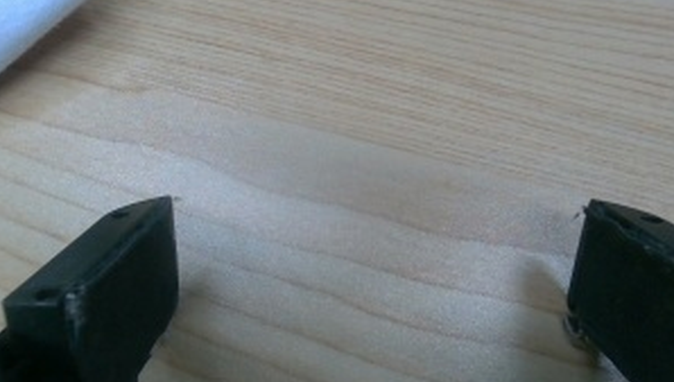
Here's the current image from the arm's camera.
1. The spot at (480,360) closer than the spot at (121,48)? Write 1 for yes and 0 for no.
1
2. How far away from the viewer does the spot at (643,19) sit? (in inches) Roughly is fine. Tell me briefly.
Around 6 inches.
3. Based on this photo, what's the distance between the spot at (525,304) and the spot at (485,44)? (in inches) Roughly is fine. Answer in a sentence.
It's about 3 inches.
